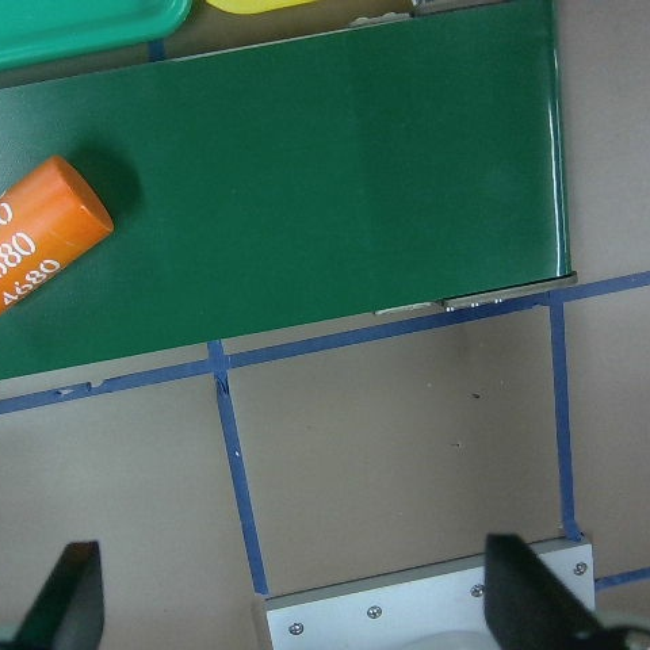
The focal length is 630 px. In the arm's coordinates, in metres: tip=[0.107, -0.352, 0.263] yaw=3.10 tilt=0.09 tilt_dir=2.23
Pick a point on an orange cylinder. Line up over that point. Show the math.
Orange cylinder: pixel (48, 220)
Going straight down, the gripper lands at: (238, 342)
Error right in the picture ≈ -0.095 m
Error up in the picture ≈ 0.084 m
Picture right, in the arm's axes = (cos(yaw), sin(yaw)) = (cos(3.10), sin(3.10)) = (-0.999, 0.042)
Picture up, in the arm's axes = (-sin(yaw), cos(yaw)) = (-0.042, -0.999)
Move = error right × picture right + error up × picture up = -0.095 × (-0.999, 0.042) + 0.084 × (-0.042, -0.999) = (0.091, -0.088) m
Goal = tip + move = (0.107, -0.352) + (0.091, -0.088) = (0.198, -0.440) m
Length of the move = √(0.091² + (-0.088)²) = 0.127 m
Already lined up (within 0.02 m)? 0.127 ≥ 0.02, so no
